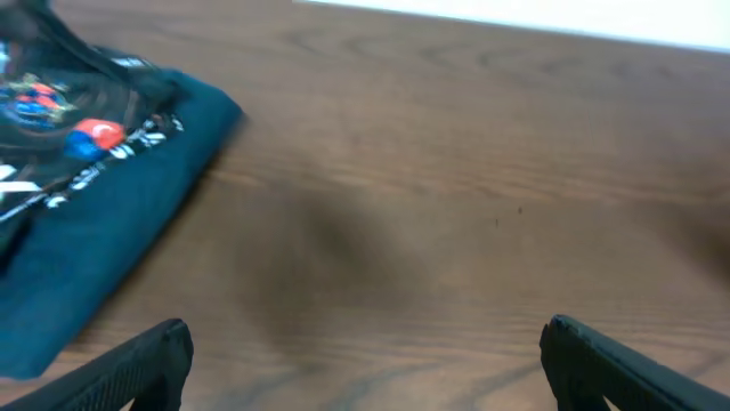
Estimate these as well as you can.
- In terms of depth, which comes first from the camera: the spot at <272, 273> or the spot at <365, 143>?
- The spot at <272, 273>.
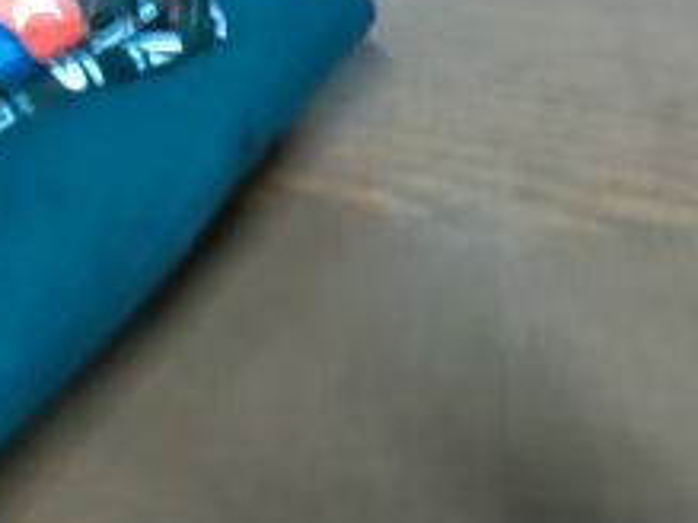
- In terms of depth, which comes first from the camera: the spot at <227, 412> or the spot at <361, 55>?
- The spot at <227, 412>.
